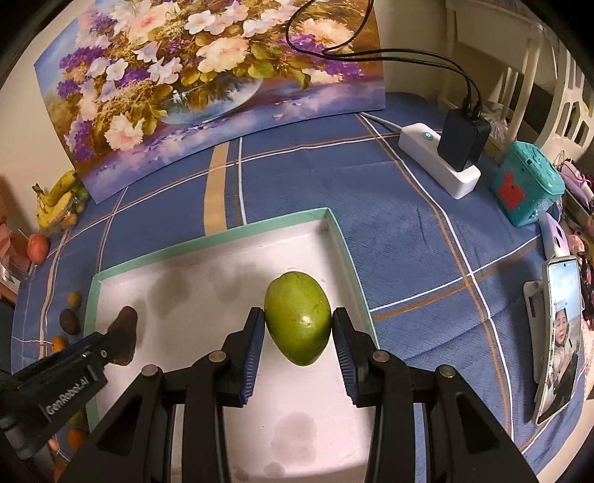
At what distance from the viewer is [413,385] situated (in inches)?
2.44

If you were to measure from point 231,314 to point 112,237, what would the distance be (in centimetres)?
24.7

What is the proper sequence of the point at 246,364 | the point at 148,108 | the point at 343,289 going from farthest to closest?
the point at 148,108
the point at 343,289
the point at 246,364

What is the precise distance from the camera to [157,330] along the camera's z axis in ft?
0.609

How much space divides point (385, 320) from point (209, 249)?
6.60 inches

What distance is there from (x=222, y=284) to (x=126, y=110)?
32.7 centimetres

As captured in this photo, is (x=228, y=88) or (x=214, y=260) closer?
(x=214, y=260)

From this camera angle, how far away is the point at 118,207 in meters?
0.295

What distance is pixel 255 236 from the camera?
0.664 ft

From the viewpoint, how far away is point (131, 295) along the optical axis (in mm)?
208

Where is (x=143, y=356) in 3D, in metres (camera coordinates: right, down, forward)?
(-0.152, 0.101, 0.173)

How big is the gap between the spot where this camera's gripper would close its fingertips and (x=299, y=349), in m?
0.028

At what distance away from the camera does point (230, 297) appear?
19.3 cm

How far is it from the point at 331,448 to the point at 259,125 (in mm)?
400

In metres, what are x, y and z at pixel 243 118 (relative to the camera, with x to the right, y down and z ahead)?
(-0.080, -0.208, 0.296)

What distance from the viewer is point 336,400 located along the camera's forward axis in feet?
0.460

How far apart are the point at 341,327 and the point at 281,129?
12.31 inches

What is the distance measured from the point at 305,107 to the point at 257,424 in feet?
1.293

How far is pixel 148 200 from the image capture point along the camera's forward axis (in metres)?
0.282

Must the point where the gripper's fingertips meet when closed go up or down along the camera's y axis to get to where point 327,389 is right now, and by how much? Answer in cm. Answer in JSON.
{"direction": "down", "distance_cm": 6.2}

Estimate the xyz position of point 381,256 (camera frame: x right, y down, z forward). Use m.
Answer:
(0.076, 0.001, 0.191)

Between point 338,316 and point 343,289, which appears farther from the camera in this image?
point 343,289

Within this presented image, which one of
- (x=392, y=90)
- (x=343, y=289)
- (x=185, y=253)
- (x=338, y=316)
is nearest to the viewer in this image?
(x=338, y=316)

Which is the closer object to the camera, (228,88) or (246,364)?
(246,364)

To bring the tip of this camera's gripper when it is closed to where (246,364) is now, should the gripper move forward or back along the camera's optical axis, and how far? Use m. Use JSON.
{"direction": "back", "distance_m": 0.056}

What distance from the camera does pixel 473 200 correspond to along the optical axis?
8.09 inches

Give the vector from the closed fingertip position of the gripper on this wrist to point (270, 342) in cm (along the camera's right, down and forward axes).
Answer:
(-2.1, 3.2, 4.0)
